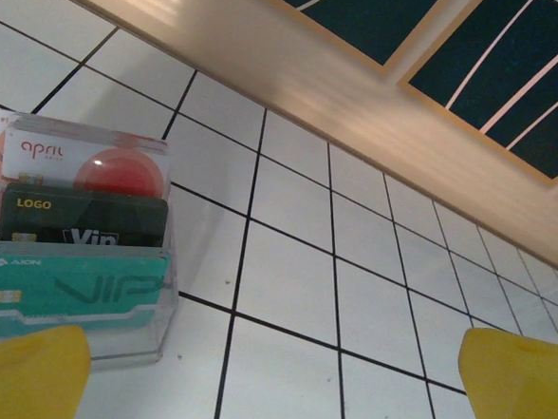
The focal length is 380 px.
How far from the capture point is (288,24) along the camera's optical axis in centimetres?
45.7

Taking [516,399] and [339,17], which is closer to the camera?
[516,399]

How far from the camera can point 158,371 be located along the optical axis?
23.0 cm

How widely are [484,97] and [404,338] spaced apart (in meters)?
0.351

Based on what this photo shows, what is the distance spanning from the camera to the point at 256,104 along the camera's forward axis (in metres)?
0.489

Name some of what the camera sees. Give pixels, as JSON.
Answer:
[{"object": "clear box", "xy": [118, 345]}]

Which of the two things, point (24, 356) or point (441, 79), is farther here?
point (441, 79)

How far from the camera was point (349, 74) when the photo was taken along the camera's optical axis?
0.498 m

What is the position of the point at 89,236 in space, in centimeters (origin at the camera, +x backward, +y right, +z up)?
(-20.3, -10.4, -1.5)

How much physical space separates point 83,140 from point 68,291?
0.275 ft

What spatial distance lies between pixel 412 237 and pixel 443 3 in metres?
0.280

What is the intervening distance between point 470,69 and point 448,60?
0.034 m

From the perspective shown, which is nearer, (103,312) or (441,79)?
(103,312)

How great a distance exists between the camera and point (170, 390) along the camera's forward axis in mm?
227

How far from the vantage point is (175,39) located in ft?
1.549

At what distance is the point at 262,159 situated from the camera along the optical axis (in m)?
0.422

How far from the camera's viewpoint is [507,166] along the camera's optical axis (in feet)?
1.937

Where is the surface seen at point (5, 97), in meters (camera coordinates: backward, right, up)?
(-0.290, -0.218, 0.089)
